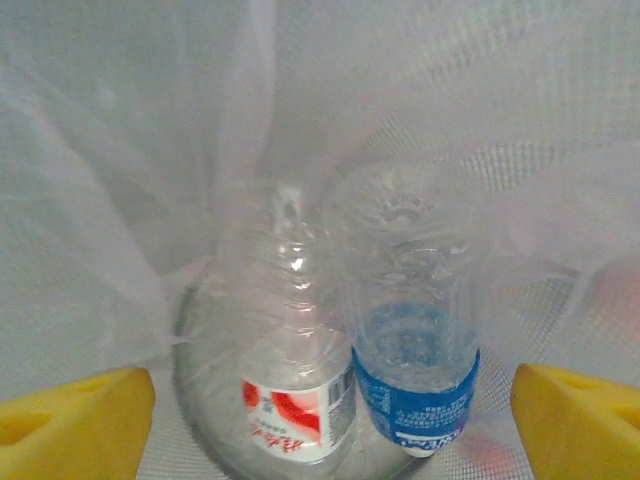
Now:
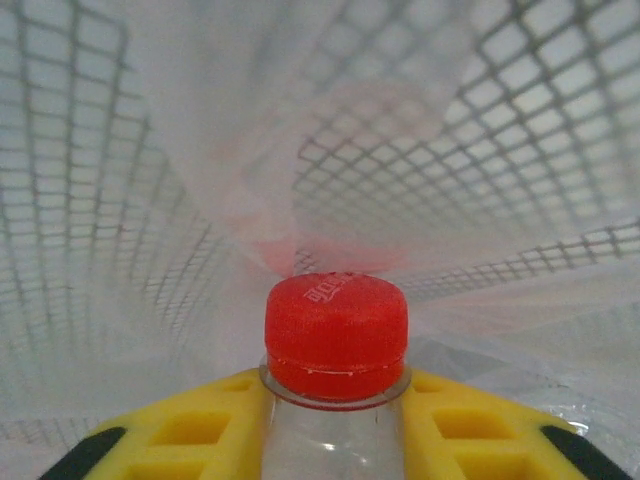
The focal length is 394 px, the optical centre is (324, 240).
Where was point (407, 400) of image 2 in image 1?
moved
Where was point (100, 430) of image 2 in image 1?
on the gripper
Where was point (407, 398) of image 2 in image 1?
moved
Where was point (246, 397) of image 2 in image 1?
moved
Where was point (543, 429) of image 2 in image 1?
on the gripper
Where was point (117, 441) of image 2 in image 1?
on the gripper
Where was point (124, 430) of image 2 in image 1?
on the gripper
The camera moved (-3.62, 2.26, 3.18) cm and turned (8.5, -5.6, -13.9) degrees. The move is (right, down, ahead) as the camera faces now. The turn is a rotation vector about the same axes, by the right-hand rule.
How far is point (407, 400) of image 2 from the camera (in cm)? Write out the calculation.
Match in image 1: it moved, so can't triangulate
Depth by eye ≈ 7.3 cm
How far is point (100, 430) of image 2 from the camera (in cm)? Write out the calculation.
Match in image 1: it moves with the camera, so can't triangulate
Depth by eye ≈ 6.3 cm
